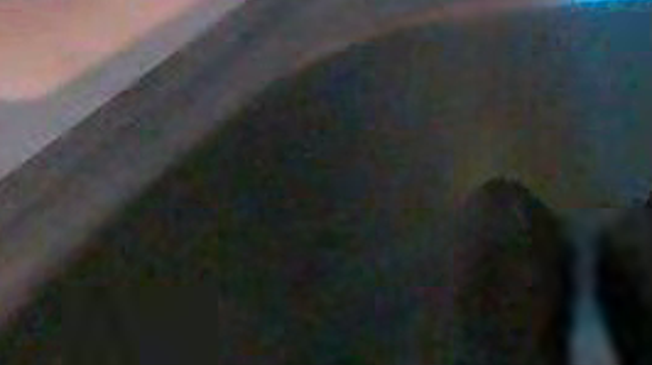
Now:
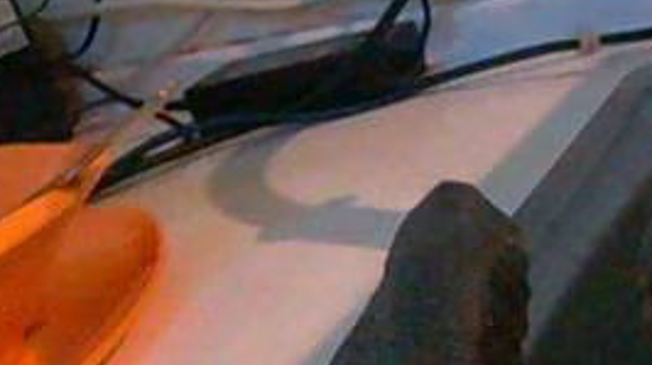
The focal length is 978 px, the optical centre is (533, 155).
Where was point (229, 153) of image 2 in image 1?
out of view
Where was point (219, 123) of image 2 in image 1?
out of view
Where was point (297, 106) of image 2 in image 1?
out of view
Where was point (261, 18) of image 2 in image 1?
out of view
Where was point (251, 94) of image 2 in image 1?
out of view
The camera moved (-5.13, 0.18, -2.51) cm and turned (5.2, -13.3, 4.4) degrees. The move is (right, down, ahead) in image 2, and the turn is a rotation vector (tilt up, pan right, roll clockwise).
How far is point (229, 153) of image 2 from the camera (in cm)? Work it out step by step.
Same point in image 1: out of view, so can't triangulate
Depth ≈ 51.3 cm
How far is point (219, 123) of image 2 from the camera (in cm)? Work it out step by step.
Same point in image 1: out of view, so can't triangulate
Depth ≈ 54.6 cm
